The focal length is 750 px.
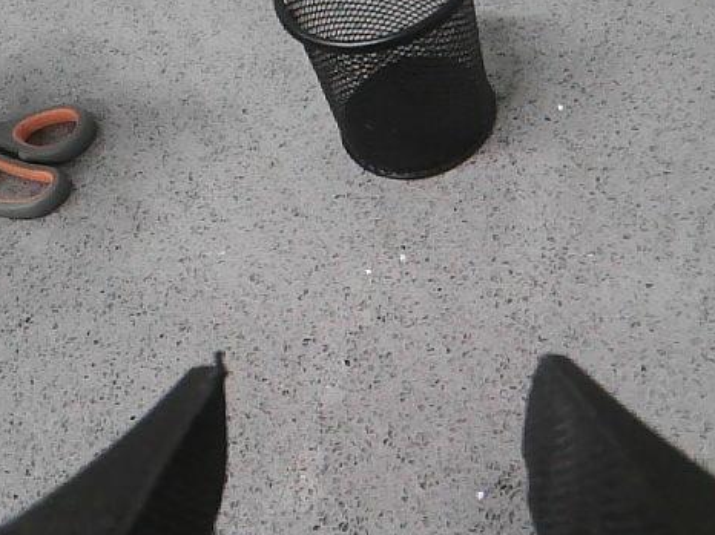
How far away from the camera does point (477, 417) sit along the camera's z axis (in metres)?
0.304

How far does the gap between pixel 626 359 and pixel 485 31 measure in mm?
199

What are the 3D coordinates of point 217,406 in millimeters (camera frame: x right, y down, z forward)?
(-19, 19, 104)

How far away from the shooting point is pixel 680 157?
335 mm

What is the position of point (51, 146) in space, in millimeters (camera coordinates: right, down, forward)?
(-174, -70, 433)

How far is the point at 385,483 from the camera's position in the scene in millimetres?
302

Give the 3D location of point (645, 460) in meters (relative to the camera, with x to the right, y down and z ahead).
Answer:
(0.031, 0.021, 0.083)

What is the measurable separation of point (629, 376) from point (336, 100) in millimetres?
171

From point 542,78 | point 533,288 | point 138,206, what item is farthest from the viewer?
point 138,206

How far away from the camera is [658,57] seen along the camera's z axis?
365 millimetres

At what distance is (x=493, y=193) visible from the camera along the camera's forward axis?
1.155 feet

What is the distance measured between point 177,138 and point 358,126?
0.130 metres

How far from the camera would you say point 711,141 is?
33.4 cm

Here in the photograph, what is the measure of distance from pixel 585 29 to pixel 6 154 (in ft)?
1.103

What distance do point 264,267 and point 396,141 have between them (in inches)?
3.47

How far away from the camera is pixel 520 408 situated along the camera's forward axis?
30.1cm

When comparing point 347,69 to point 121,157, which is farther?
point 121,157

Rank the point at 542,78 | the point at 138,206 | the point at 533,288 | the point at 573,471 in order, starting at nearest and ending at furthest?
the point at 573,471 → the point at 533,288 → the point at 542,78 → the point at 138,206

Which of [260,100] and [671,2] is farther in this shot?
[260,100]

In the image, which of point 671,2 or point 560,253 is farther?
point 671,2

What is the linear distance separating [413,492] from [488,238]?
0.116 metres

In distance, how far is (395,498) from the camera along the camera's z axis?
298mm

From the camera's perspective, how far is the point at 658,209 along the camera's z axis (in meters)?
0.326
